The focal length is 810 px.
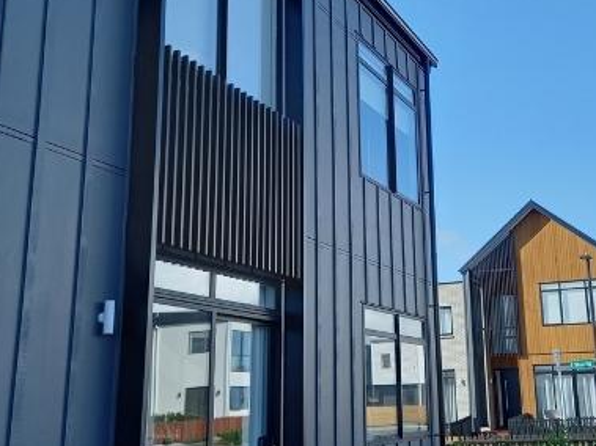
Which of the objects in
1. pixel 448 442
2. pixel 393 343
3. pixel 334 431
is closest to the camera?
pixel 334 431

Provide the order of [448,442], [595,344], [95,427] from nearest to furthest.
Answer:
[95,427], [448,442], [595,344]

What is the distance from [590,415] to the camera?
32581 millimetres

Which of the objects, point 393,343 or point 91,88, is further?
point 393,343

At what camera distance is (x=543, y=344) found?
33.8 meters

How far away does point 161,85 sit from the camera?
6.39 meters

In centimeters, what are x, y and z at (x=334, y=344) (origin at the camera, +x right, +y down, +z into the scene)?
(40, 134, 904)

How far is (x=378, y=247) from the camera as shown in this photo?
10624 mm

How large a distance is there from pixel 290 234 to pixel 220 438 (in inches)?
84.8

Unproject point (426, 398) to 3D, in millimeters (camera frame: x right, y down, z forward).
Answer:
(1857, 2526, 11667)

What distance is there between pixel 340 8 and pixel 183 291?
5.13 meters

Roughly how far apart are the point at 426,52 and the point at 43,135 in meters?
9.00

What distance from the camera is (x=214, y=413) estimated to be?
7.03 meters

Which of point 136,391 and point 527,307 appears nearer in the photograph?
point 136,391

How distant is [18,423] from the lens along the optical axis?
200 inches

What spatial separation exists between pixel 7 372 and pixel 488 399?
30.8m

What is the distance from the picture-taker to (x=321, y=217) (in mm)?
9145

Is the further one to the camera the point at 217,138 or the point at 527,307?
the point at 527,307

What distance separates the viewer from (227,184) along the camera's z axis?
7255mm

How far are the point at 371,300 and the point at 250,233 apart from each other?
3.07 metres

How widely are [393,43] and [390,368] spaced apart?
16.3ft

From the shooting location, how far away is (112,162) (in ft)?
20.1

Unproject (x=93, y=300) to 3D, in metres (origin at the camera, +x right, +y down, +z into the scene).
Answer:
(-1.39, 0.53, 5.78)
